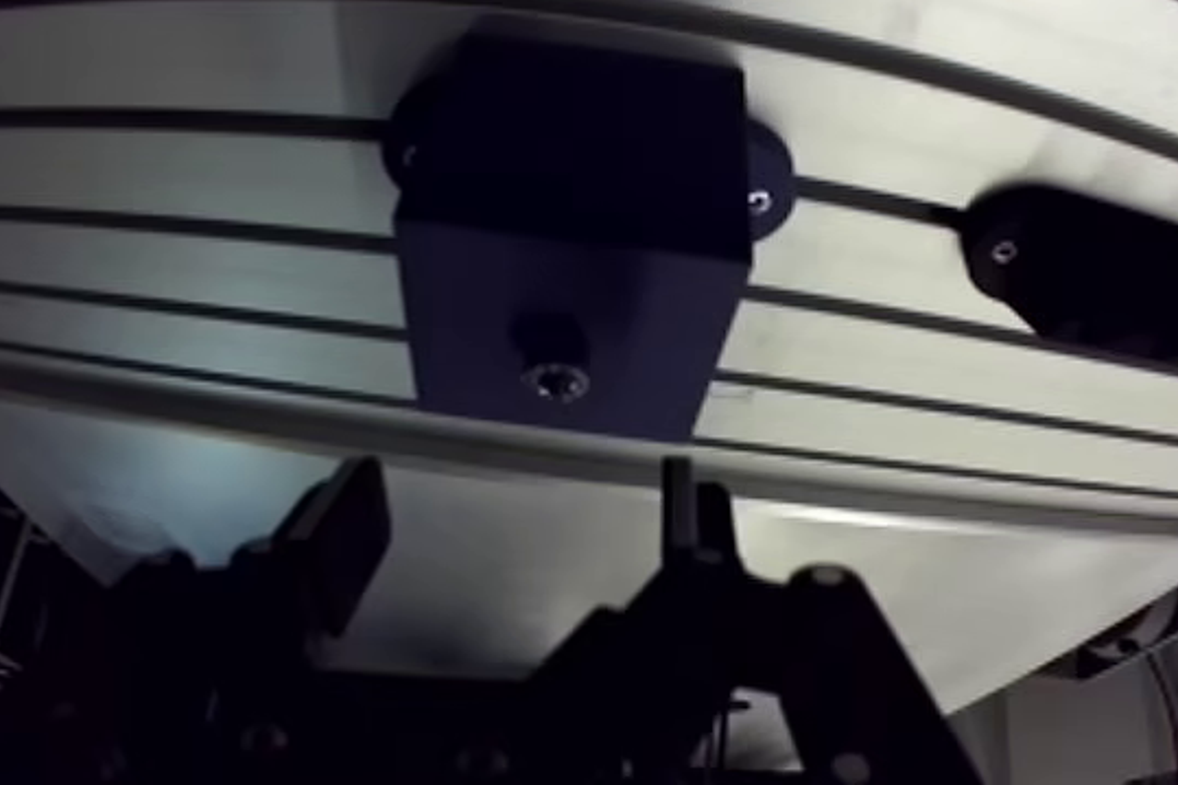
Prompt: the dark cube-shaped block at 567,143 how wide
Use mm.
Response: 73

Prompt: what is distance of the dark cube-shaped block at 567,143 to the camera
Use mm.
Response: 181

